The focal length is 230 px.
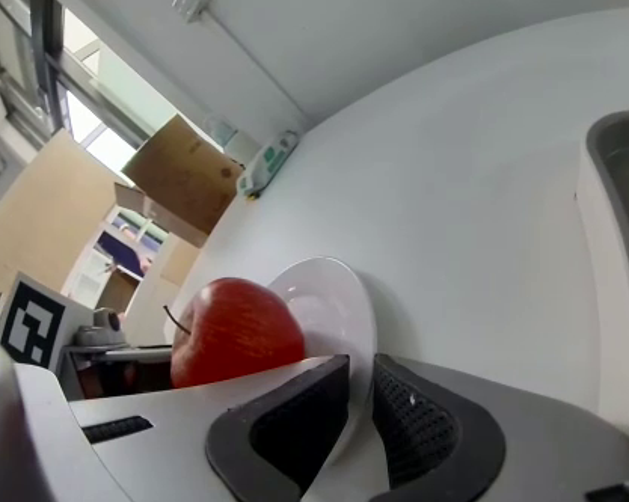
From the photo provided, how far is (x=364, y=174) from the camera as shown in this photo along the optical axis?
0.769 ft

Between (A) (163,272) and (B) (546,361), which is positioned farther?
(A) (163,272)

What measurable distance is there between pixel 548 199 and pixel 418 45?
50.6 cm

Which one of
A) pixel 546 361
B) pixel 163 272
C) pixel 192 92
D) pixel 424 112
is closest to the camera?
pixel 546 361

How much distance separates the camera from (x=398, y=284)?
0.431 feet

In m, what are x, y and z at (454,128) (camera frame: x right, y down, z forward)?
(0.124, -0.113, 0.165)

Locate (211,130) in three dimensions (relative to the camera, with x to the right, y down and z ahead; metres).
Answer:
(-0.293, -0.327, 0.574)

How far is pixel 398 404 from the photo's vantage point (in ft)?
0.254

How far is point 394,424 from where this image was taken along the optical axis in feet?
0.262

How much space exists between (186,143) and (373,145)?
2.968 ft

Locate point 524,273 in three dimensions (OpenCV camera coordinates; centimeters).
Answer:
(9.6, 1.1, 7.8)

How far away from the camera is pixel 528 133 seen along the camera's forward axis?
10.4cm

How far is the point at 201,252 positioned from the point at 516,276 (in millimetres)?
767

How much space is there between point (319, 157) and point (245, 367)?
34.1cm

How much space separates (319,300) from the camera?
0.158m

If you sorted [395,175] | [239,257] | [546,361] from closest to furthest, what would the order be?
[546,361]
[395,175]
[239,257]

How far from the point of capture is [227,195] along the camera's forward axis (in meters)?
0.959

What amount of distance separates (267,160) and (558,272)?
0.532 m

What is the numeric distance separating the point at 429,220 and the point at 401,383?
0.346 feet

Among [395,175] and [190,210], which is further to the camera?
[190,210]

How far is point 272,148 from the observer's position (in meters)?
0.508

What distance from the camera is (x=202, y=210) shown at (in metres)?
0.887

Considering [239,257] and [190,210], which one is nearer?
[239,257]
